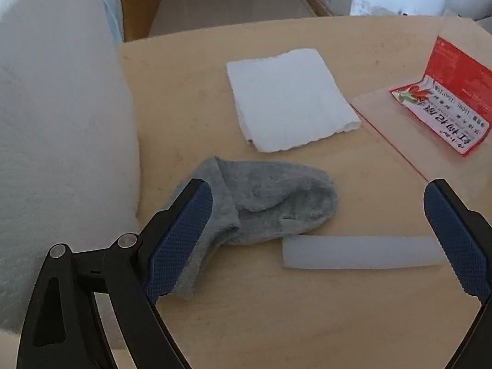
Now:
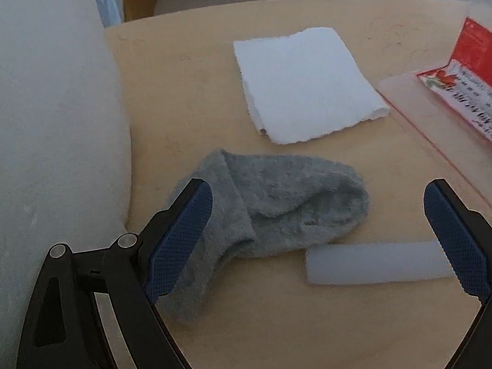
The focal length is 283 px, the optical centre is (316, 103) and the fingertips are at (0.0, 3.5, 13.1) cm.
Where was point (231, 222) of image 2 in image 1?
[221, 214]
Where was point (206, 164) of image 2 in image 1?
[202, 168]
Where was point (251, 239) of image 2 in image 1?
[238, 228]
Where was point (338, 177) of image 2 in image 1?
[311, 180]
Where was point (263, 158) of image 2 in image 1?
[250, 164]
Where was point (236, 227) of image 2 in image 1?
[226, 219]
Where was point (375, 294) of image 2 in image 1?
[341, 278]
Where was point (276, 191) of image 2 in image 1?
[260, 191]
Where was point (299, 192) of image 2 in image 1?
[278, 191]
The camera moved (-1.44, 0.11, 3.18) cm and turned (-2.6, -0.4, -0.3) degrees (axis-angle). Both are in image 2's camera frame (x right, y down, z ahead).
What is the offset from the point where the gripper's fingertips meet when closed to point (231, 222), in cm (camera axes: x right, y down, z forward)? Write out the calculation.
In image 1: (221, 214)
Lens distortion: large, but it mostly cancels out here
Corrected for the turn = (221, 214) rotated by (2.6, 0.4, 0.3) degrees = (224, 199)
Disparity in y = 199 - 222 = -23 px
Pixels from centre = 199 - 103 = 96 px
Depth = (focal length * move down - pixels from centre * move ahead) / disparity = (283 * 0.11 - 96 * 3.18) / (-23) = (31.13 - 305.28) / (-23) = -274.15 / (-23) = 11.9 cm
Right of the camera: about -4.0 cm
Down from the camera: about 5.5 cm
From the fingertips = (right, down, depth) - fingertips = (-4.0, 5.5, 11.9) - (0.0, 3.5, 13.1) = (-4.0, 2.0, -1.2) cm
If I closed now, would that point be between the fingertips? maybe
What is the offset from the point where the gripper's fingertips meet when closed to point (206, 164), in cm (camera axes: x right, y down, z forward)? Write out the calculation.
In image 1: (202, 168)
Lens distortion: too large to triangulate
Depth by eye: about 14.5 cm
Right of the camera: about -6.1 cm
Down from the camera: about 3.4 cm
From the fingertips = (right, down, depth) - fingertips = (-6.1, 3.4, 14.5) - (0.0, 3.5, 13.1) = (-6.1, -0.1, 1.4) cm
If I closed now, would that point be between the fingertips? no
